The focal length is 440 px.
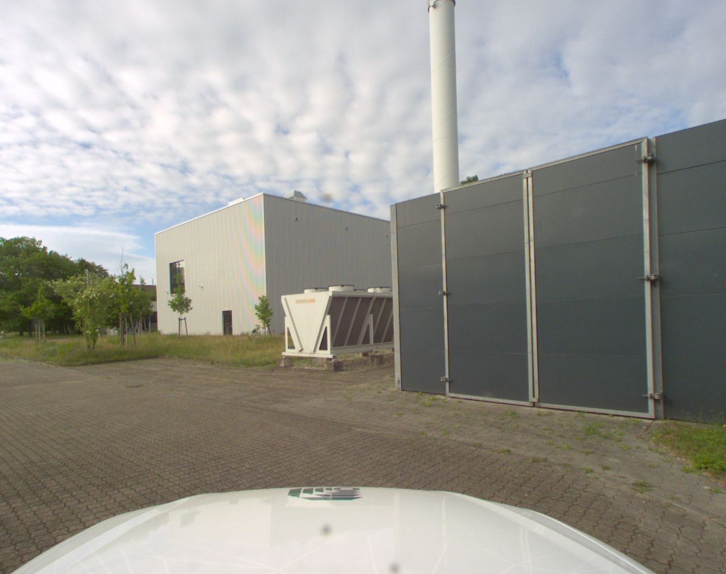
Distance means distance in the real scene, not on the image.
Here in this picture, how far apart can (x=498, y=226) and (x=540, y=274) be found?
105cm

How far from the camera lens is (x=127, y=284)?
2176 centimetres

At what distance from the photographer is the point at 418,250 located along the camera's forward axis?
8.72 metres

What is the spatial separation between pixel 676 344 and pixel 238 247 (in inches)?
1751

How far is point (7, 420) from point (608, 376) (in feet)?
33.0

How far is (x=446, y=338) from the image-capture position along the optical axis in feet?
26.5

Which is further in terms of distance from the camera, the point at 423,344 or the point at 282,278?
the point at 282,278

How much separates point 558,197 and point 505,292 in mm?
1574

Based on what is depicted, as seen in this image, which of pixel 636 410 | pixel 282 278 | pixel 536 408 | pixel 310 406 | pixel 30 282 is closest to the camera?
pixel 636 410

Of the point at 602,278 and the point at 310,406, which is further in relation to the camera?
the point at 310,406

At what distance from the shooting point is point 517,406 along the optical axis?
7.25 metres

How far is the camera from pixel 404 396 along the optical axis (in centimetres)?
828

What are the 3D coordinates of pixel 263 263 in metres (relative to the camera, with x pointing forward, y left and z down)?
(43.75, 10.19, -2.28)

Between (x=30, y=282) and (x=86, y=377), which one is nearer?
(x=86, y=377)

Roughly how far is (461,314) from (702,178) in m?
3.60

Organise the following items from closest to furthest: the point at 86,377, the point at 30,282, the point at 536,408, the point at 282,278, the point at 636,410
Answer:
the point at 636,410 < the point at 536,408 < the point at 86,377 < the point at 282,278 < the point at 30,282

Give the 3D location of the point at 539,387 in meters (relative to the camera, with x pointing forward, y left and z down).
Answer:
(7.07, -2.72, 1.55)

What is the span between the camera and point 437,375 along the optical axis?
837cm

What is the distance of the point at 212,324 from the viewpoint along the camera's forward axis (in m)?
50.0

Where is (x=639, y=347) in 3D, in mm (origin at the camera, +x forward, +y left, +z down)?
(6270, -3678, 827)

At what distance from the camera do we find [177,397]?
31.6ft

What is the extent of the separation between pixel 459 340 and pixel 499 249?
168 centimetres

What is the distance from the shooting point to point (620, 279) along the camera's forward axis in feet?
21.2
